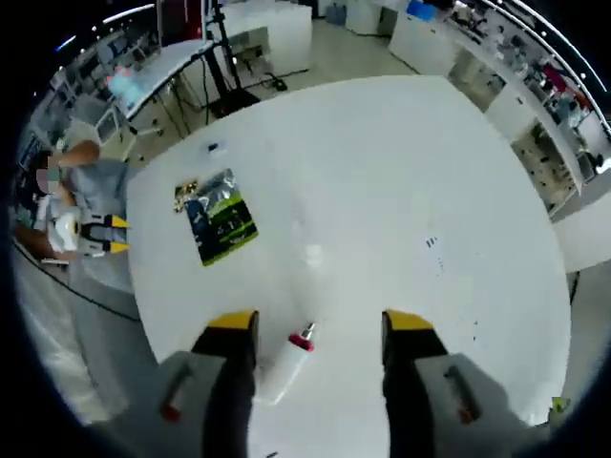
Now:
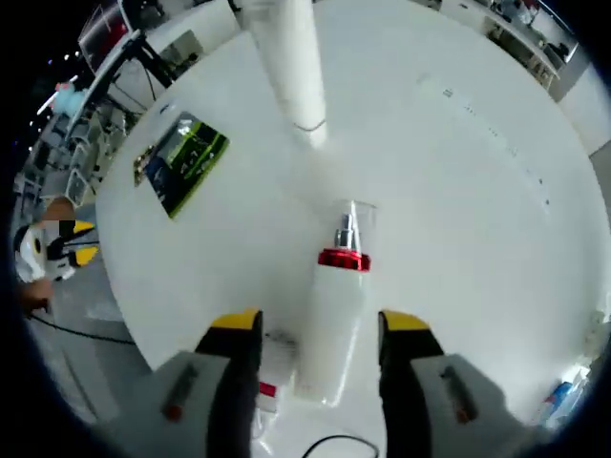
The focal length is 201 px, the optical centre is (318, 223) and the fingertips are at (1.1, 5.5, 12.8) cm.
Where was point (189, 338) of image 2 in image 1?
[186, 339]
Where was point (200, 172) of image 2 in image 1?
[231, 242]
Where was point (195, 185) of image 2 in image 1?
[226, 251]
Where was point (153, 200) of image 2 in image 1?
[190, 239]
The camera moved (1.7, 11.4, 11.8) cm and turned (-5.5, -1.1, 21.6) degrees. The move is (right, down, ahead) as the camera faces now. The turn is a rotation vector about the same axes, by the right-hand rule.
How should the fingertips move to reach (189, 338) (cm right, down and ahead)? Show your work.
Match in image 1: (186, 339)
Lens distortion: too large to triangulate
Estimated depth ≈ 16.3 cm
Right of the camera ≈ -14.5 cm
Down from the camera ≈ 13.0 cm
From the fingertips = (right, down, depth) - fingertips = (-14.5, 13.0, 16.3) - (1.1, 5.5, 12.8) = (-15.6, 7.5, 3.5) cm
Between the fingers? no
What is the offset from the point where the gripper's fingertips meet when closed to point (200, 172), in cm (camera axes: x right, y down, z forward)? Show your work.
Match in image 1: (231, 242)
Lens distortion: too large to triangulate
Estimated depth ≈ 19.8 cm
Right of the camera ≈ -13.7 cm
Down from the camera ≈ -6.0 cm
From the fingertips = (right, down, depth) - fingertips = (-13.7, -6.0, 19.8) - (1.1, 5.5, 12.8) = (-14.8, -11.5, 7.0) cm
Between the fingers? no
